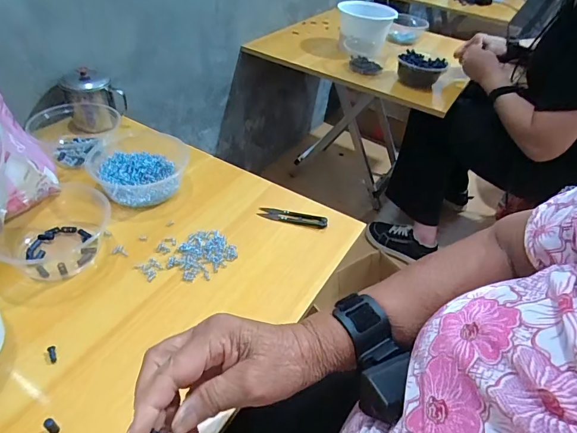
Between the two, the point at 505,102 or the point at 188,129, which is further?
the point at 188,129

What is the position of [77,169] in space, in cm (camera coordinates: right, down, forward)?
(-33.4, -7.5, 62.0)

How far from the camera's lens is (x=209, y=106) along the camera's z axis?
1.070 m

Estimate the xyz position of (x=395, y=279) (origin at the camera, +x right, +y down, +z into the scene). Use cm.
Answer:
(9.3, 5.4, 33.8)

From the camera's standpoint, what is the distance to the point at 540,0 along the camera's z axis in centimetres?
216.6

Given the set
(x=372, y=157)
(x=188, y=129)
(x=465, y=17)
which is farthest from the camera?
(x=465, y=17)

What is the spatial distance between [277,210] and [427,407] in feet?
1.341

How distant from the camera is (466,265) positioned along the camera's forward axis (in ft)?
1.080

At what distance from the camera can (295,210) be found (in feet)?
1.945

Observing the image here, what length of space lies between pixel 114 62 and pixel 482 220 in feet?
4.178

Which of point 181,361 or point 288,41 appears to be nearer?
point 181,361

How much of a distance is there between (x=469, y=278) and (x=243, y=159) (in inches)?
44.45

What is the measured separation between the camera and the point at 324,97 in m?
1.690

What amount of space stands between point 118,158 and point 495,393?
0.580 meters

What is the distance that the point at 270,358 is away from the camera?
27.7 centimetres

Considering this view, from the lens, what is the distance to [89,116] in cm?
70.7

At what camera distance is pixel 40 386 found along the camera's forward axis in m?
0.378

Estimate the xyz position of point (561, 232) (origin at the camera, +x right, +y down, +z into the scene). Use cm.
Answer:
(17.9, 1.0, 25.6)

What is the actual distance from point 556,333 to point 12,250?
1.783 ft

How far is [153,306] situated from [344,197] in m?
1.518

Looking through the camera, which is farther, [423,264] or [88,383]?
[88,383]

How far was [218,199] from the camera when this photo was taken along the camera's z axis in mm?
613

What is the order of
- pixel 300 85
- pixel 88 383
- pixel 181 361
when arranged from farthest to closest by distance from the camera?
pixel 300 85
pixel 88 383
pixel 181 361
